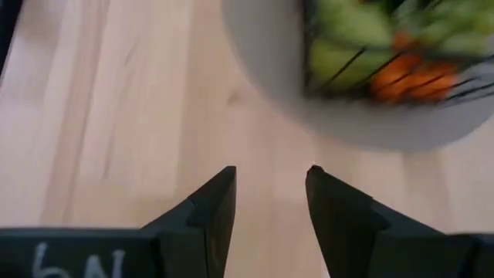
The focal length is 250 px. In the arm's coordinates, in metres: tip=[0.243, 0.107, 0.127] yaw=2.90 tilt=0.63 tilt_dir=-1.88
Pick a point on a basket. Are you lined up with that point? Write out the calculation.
Basket: at (472, 88)
Where the gripper would land if it went straight down: (250, 196)
Offset right in the picture ≈ 0.265 m
Offset up in the picture ≈ 0.125 m
Picture right, in the arm's axes = (cos(yaw), sin(yaw)) = (cos(2.90), sin(2.90)) = (-0.971, 0.239)
Picture up, in the arm's axes = (-sin(yaw), cos(yaw)) = (-0.239, -0.971)
Move = offset right × picture right + offset up × picture up = 0.265 × (-0.971, 0.239) + 0.125 × (-0.239, -0.971) = (-0.287, -0.058) m
New position = tip + move = (0.243, 0.107) + (-0.287, -0.058) = (-0.044, 0.049) m
Length of the move = √((-0.287)² + (-0.058)²) = 0.293 m
Lined up (within 0.02 m)? 0.293 ≥ 0.02, so no
